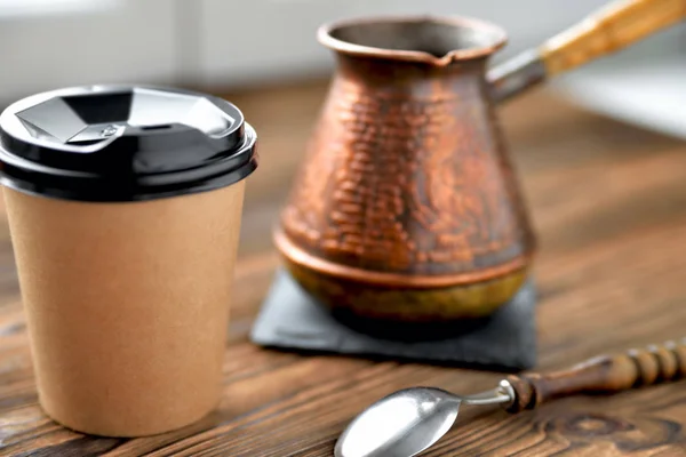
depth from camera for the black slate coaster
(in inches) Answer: 20.1 in
